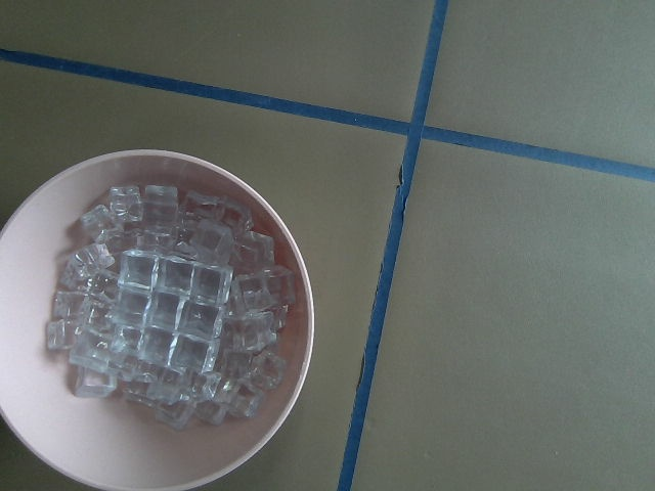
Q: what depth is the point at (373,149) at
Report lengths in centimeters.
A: Maybe 36.8 cm.
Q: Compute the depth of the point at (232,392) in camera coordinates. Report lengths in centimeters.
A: 32.1 cm from the camera.
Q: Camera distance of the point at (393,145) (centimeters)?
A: Somewhere near 36.8 cm.
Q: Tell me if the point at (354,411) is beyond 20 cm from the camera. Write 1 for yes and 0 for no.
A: 1
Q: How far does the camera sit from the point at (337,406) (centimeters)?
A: Roughly 36.5 cm from the viewpoint.
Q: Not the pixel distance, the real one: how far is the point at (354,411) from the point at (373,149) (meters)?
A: Straight line: 0.203 m.
